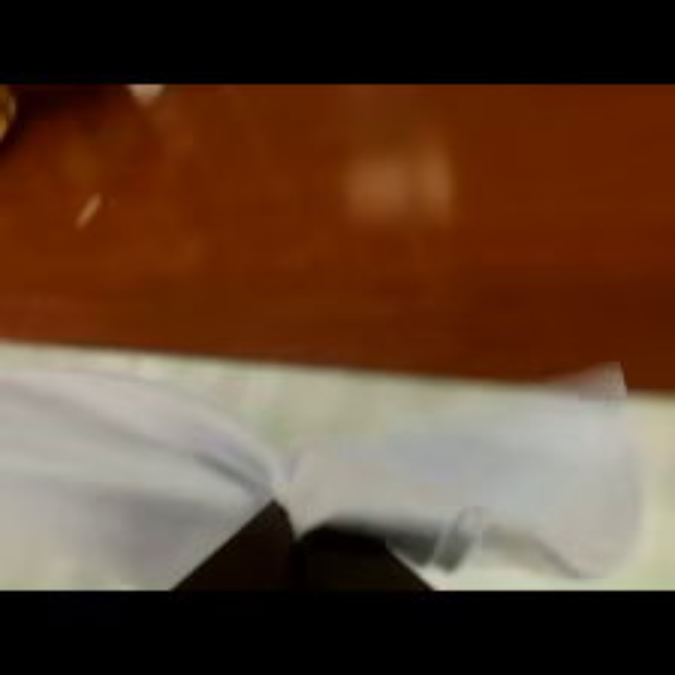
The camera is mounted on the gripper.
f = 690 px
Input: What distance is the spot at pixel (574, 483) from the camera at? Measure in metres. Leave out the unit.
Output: 0.614
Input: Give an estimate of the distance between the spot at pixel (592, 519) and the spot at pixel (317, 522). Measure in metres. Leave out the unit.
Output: 0.503
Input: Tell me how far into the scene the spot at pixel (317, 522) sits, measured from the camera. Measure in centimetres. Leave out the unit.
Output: 17.0
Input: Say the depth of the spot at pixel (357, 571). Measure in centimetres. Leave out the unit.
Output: 13.7
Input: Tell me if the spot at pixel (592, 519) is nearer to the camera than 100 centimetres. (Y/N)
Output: Y.
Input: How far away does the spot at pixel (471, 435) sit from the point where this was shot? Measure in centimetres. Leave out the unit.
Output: 66.5
